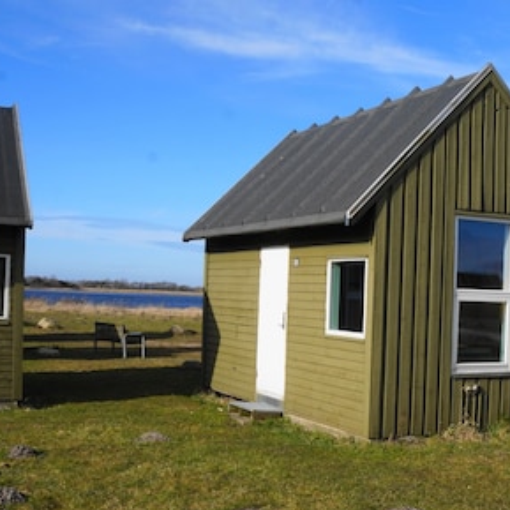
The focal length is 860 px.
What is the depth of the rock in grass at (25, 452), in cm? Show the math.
Edge pixels: (8, 453), (42, 451)
Actual size ≈ 39.8 cm
Apparent size = √((42 − 8)² + (453 − 451)²) = 34 px
Depth = focal length × actual size ÷ apparent size = 860 × 39.8 ÷ 34 = 1006.7 cm
